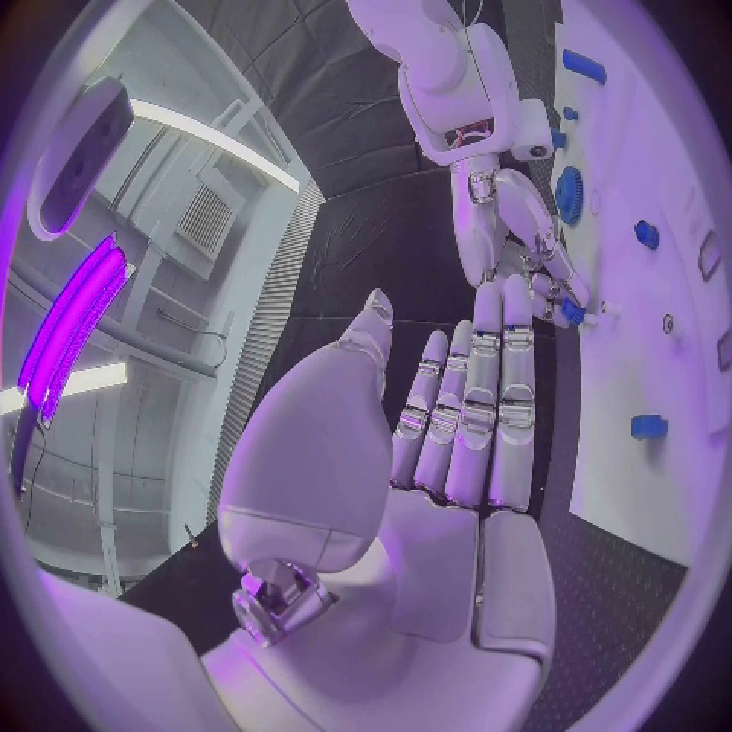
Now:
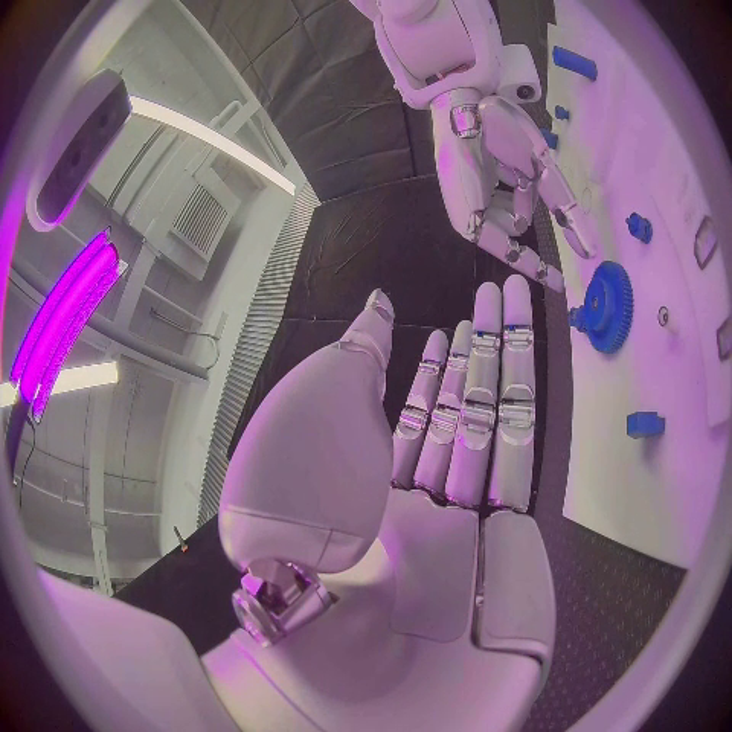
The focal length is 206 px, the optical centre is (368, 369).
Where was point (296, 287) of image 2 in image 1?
[302, 284]
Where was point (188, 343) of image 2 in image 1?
[195, 342]
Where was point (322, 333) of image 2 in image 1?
[328, 330]
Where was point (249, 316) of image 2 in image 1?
[256, 314]
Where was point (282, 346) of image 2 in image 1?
[290, 344]
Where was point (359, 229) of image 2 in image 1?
[364, 226]
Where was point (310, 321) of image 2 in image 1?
[317, 318]
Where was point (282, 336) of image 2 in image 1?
[290, 333]
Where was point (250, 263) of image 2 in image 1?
[256, 261]
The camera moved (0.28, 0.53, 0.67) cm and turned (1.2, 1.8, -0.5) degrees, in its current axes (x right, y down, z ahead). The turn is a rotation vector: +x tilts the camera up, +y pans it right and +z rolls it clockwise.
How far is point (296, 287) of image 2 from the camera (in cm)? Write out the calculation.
In image 1: (302, 284)
Lens distortion: too large to triangulate
Depth by eye: about 107.6 cm
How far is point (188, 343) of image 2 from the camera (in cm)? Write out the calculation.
In image 1: (195, 342)
Lens distortion: too large to triangulate
Depth by eye: about 169.1 cm
